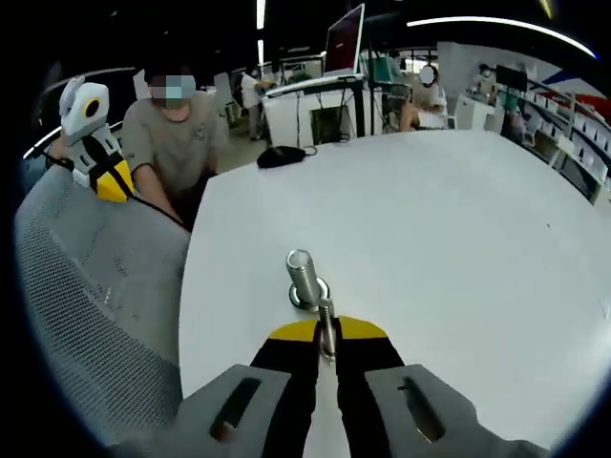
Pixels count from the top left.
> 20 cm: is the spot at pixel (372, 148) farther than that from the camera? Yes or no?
yes
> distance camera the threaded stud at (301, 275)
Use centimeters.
14.6 cm
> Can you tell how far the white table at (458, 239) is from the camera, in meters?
0.220 m
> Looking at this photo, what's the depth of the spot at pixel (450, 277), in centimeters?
18.4 cm
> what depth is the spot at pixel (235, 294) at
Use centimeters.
20.5 cm
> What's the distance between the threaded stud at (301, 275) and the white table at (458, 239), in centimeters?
21.3 cm
